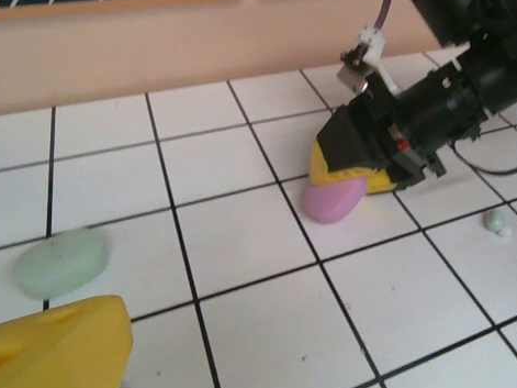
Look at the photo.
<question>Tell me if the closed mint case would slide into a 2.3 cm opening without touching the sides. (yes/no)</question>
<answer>No.</answer>
